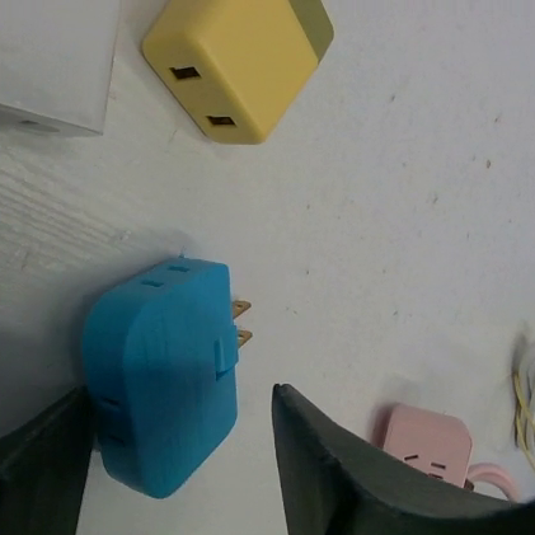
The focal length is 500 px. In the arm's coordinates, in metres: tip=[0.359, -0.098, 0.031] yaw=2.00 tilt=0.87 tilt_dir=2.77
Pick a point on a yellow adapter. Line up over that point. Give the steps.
Yellow adapter: at (234, 60)
Spot straight below the gripper: (185, 390)
Offset right in the picture ≈ 0.016 m
Offset up in the picture ≈ 0.092 m
Picture right, in the arm's axes = (cos(yaw), sin(yaw)) = (cos(2.00), sin(2.00)) = (-0.416, 0.909)
Picture up, in the arm's axes = (-sin(yaw), cos(yaw)) = (-0.909, -0.416)
Move = offset right × picture right + offset up × picture up = 0.016 × (-0.416, 0.909) + 0.092 × (-0.909, -0.416) = (-0.090, -0.024) m
New position = tip + move = (0.359, -0.098) + (-0.090, -0.024) = (0.269, -0.122) m
Length of the move = √((-0.090)² + (-0.024)²) = 0.093 m
Lined up already (within 0.02 m)? 0.093 ≥ 0.02, so no
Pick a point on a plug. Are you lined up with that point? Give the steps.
Plug: at (163, 339)
Spot straight below the gripper: (185, 390)
Offset right in the picture ≈ -0.011 m
Offset up in the picture ≈ 0.021 m
Picture right, in the arm's axes = (cos(yaw), sin(yaw)) = (cos(2.00), sin(2.00)) = (-0.416, 0.909)
Picture up, in the arm's axes = (-sin(yaw), cos(yaw)) = (-0.909, -0.416)
Move = offset right × picture right + offset up × picture up = -0.011 × (-0.416, 0.909) + 0.021 × (-0.909, -0.416) = (-0.015, -0.019) m
New position = tip + move = (0.359, -0.098) + (-0.015, -0.019) = (0.344, -0.117) m
Length of the move = √((-0.015)² + (-0.019)²) = 0.024 m
Lined up (within 0.02 m)? 0.024 ≥ 0.02, so no
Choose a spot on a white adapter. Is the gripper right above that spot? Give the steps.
White adapter: at (10, 62)
Spot straight below the gripper: (185, 390)
Offset right in the picture ≈ -0.045 m
Offset up in the picture ≈ 0.083 m
Picture right, in the arm's axes = (cos(yaw), sin(yaw)) = (cos(2.00), sin(2.00)) = (-0.416, 0.909)
Picture up, in the arm's axes = (-sin(yaw), cos(yaw)) = (-0.909, -0.416)
Move = offset right × picture right + offset up × picture up = -0.045 × (-0.416, 0.909) + 0.083 × (-0.909, -0.416) = (-0.057, -0.075) m
New position = tip + move = (0.359, -0.098) + (-0.057, -0.075) = (0.302, -0.173) m
Length of the move = √((-0.057)² + (-0.075)²) = 0.094 m
Lined up (within 0.02 m)? 0.094 ≥ 0.02, so no
